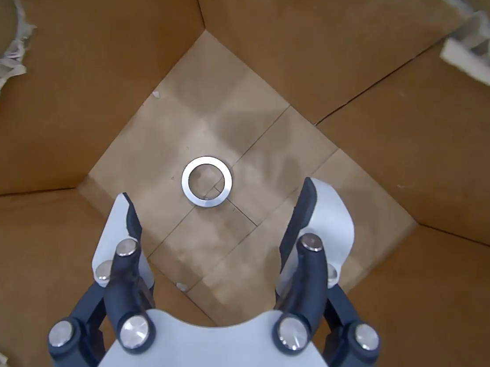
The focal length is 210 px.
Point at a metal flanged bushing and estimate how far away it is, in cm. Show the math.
Position in the image: (202, 161)
Endpoints: (181, 181), (232, 181)
Size in the image = 232 - 181 = 51 px
Actual size ≈ 5.0 cm
Depth = focal length · actual size / size in the image = 210 · 5.0 / 51 = 20.6 cm
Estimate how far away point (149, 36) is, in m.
0.161
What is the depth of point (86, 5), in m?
0.109
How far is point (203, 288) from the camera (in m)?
0.229
